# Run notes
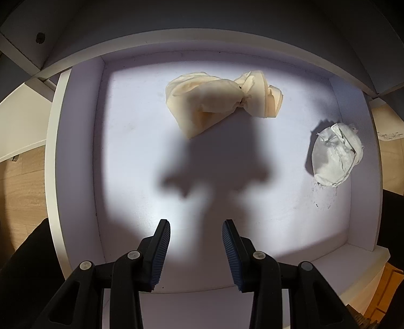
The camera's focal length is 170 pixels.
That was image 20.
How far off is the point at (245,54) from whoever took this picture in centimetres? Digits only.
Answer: 20.8
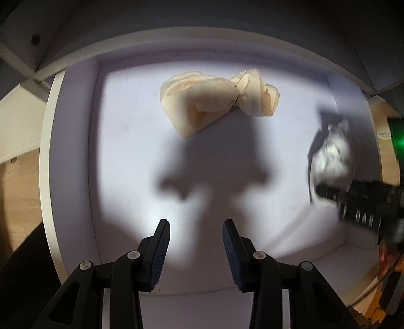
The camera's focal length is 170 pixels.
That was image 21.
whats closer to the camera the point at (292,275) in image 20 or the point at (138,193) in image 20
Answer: point at (292,275) in image 20
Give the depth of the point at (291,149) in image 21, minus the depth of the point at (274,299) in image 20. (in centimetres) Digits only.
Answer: 13.0
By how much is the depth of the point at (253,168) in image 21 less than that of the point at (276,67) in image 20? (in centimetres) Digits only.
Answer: 4.2
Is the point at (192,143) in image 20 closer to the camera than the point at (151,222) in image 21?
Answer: nope
